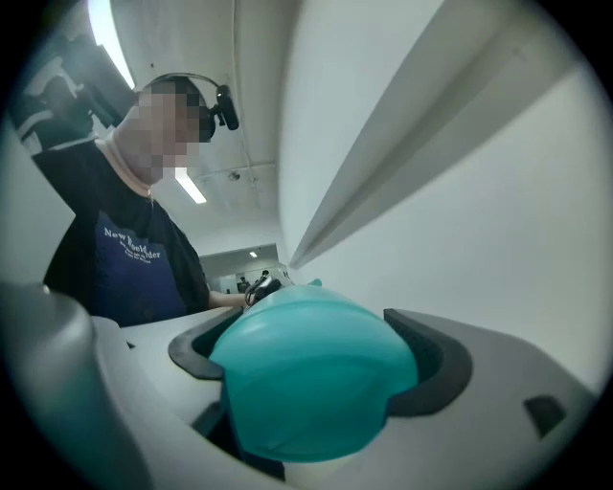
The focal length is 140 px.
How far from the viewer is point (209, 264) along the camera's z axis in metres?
6.13

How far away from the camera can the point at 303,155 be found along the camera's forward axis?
740 mm

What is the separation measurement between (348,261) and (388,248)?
1.100 ft

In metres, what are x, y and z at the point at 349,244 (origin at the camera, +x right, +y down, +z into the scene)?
(0.204, 0.015, 0.747)

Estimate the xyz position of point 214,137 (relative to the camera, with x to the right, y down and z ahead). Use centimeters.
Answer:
(-137.4, -149.3, 157.6)

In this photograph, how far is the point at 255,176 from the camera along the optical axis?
2.37 metres

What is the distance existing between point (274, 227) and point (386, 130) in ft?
11.07

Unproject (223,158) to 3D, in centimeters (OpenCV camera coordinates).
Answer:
(-142.6, -137.3, 198.4)

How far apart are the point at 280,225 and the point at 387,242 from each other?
315.3cm

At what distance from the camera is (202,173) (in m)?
2.08

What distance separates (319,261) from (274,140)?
1.77 meters

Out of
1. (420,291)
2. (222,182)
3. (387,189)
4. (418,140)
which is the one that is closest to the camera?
(418,140)

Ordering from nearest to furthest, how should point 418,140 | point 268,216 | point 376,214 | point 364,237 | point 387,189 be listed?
point 418,140 < point 387,189 < point 376,214 < point 364,237 < point 268,216

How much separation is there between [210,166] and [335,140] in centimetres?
259.0

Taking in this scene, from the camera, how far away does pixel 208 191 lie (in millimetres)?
2518

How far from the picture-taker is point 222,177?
90.64 inches

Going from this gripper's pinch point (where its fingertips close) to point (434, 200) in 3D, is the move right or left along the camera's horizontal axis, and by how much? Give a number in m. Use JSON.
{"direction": "right", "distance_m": 0.312}

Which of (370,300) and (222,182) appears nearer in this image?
(370,300)

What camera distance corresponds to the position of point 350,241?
0.74 metres

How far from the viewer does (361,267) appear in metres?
0.67

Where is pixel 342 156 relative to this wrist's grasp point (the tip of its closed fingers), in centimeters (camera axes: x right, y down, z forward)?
(10.0, -30.0, 27.3)

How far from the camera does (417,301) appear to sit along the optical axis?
37.8 cm

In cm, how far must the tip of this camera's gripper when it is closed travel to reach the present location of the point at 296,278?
317.8

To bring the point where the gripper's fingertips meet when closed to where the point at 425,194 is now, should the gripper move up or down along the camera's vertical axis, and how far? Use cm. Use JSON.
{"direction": "up", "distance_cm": 17.4}

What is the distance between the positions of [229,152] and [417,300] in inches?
108.79

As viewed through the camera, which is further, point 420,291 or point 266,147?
point 266,147

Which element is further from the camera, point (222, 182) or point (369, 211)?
point (222, 182)
